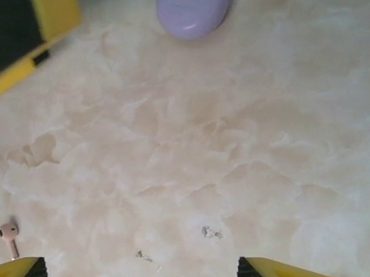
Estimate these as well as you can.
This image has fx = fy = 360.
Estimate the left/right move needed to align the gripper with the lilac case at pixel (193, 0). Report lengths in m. 0.034 meters to the right.
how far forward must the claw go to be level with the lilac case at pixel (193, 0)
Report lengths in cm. Approx. 17.3 centimeters.
